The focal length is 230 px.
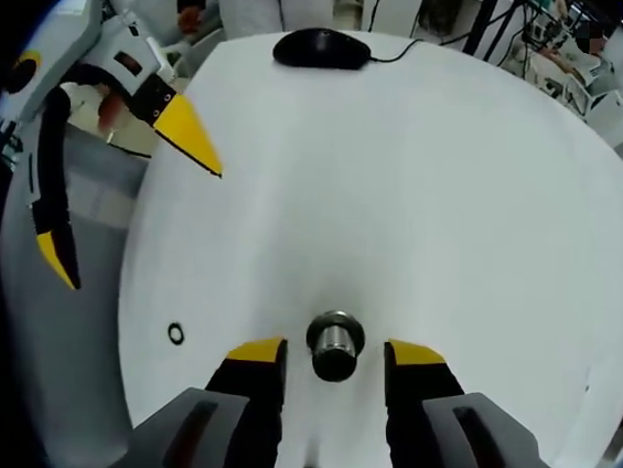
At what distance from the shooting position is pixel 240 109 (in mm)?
210

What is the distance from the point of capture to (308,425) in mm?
133

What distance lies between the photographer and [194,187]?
0.192 metres

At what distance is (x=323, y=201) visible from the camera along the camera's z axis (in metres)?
0.175

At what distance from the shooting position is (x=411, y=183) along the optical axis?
17.2cm

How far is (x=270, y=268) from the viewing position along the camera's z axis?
0.546ft

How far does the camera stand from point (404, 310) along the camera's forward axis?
149mm

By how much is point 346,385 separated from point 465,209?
16.7 cm

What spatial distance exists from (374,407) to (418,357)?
0.097 metres

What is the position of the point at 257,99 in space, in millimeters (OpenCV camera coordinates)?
(-58, -140, 211)

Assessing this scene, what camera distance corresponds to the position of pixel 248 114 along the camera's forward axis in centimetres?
20.7

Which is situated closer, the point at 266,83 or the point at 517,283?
the point at 517,283

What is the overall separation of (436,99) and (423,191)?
118 millimetres

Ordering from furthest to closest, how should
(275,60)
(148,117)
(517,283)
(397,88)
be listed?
1. (275,60)
2. (397,88)
3. (517,283)
4. (148,117)

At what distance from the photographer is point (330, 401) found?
0.137 metres

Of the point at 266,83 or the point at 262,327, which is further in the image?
the point at 266,83

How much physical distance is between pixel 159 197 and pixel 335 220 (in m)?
0.174

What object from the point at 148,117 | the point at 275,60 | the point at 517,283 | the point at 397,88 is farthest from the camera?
the point at 275,60

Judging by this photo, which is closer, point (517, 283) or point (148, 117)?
point (148, 117)

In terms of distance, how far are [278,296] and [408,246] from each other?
101 millimetres

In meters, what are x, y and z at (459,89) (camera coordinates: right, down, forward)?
(0.169, -0.172, 0.195)

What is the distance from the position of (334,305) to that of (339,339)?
0.059 meters

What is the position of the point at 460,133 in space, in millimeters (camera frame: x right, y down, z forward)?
(144, -101, 180)
